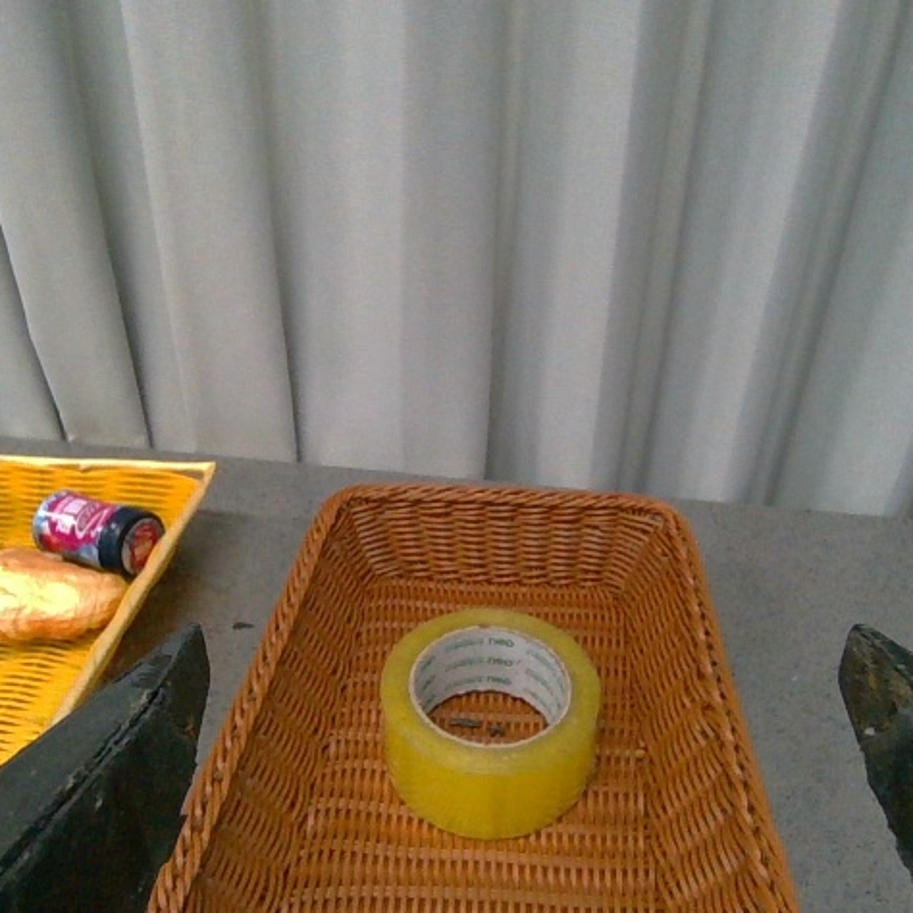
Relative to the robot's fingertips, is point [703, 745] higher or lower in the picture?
lower
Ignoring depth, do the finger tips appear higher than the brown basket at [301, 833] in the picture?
yes
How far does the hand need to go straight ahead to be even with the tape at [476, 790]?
approximately 153 millimetres
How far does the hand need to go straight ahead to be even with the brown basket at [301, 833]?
approximately 153 millimetres
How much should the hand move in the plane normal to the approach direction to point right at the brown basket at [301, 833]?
left by 78 millimetres and down by 262 millimetres
